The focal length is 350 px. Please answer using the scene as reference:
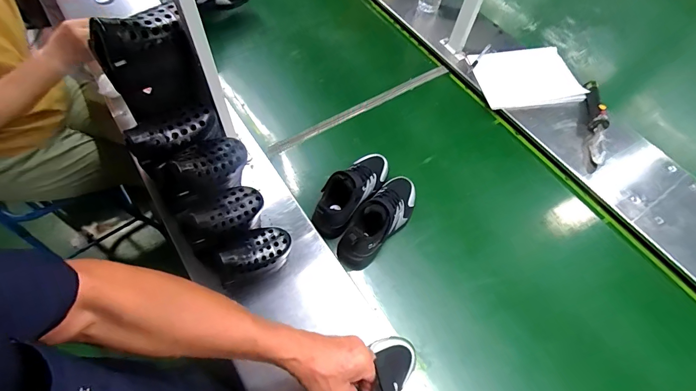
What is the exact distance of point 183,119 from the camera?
58.1 centimetres

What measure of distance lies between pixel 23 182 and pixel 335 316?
854mm

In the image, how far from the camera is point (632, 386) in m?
0.585

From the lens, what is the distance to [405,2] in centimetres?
157.8

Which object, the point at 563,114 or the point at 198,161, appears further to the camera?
the point at 563,114

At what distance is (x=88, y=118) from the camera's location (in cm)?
93.3

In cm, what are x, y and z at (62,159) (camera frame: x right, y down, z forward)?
(-72.6, -9.1, 88.3)

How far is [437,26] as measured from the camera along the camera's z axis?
103.5 centimetres

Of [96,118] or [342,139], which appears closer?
[342,139]

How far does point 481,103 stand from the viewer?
0.899 metres

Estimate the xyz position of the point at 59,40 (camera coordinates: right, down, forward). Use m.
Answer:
(-0.573, -0.309, 0.689)

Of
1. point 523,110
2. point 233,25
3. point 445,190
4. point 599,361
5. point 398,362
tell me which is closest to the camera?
point 398,362

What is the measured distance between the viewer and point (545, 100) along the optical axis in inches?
34.56

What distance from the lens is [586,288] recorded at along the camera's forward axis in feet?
2.198

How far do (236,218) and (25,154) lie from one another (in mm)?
679

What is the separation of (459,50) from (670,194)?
59.9 centimetres

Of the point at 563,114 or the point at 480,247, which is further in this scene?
the point at 563,114

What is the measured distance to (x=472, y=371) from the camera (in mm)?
596

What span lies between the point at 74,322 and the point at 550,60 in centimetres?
111.7

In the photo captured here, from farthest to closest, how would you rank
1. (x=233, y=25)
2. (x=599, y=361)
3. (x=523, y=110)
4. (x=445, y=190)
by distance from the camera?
(x=233, y=25) > (x=523, y=110) > (x=445, y=190) > (x=599, y=361)

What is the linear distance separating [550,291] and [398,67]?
0.682 m

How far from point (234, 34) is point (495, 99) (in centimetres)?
74.6

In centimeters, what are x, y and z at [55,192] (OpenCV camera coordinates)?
(-78.4, -0.7, 92.7)
